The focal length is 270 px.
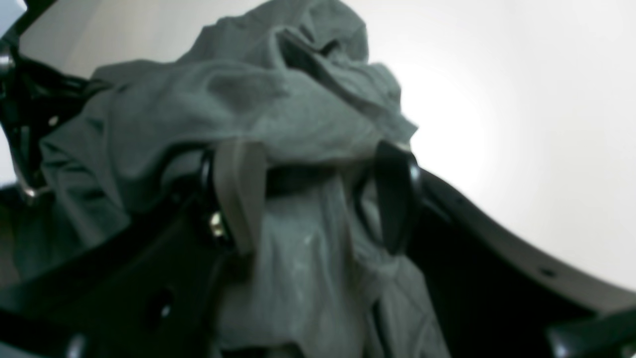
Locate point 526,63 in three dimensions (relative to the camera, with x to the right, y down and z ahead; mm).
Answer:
(155, -86, 201)

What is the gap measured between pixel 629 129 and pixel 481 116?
0.314 ft

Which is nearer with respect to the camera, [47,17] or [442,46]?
[442,46]

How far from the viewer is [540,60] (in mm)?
200

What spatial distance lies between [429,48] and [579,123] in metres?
0.117

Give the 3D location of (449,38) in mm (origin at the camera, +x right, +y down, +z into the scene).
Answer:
(103, -112, 215)

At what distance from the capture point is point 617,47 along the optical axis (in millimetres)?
195

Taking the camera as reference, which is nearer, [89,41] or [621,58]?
[621,58]

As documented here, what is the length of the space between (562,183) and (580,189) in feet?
0.036

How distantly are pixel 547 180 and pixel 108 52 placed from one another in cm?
40.5

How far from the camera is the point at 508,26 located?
21.0cm

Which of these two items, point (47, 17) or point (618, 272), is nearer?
point (618, 272)

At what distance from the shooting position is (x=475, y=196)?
186 millimetres

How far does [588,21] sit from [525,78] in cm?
6.9

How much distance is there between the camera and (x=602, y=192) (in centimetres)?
17.6

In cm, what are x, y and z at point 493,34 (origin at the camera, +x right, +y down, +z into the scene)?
(13.6, -11.3, 21.0)

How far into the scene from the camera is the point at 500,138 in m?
0.192

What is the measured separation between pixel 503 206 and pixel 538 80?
0.325ft

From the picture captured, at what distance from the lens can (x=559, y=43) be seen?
201mm

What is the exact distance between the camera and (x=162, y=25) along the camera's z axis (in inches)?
10.69

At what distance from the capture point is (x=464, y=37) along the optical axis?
0.213 metres
